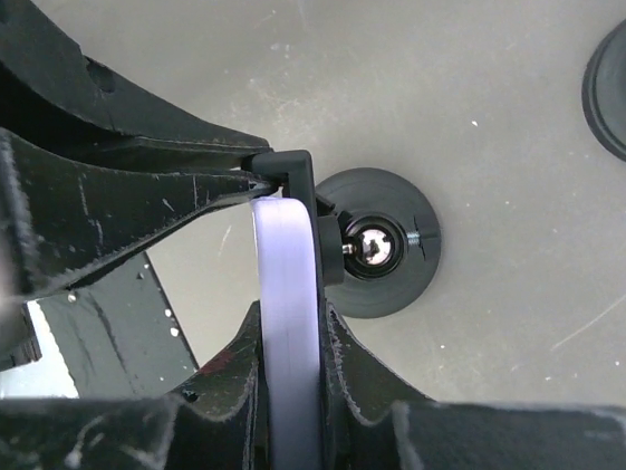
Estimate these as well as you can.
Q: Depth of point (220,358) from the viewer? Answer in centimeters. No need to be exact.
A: It's roughly 9 centimeters from the lens.
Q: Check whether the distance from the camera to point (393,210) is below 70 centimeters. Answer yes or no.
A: yes
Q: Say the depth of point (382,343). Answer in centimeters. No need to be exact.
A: Around 34 centimeters.
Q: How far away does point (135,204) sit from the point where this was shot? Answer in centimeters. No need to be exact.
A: 9 centimeters.
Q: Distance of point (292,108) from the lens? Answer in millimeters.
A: Maybe 350 millimeters.
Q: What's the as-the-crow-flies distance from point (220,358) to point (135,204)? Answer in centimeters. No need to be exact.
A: 4 centimeters or so.
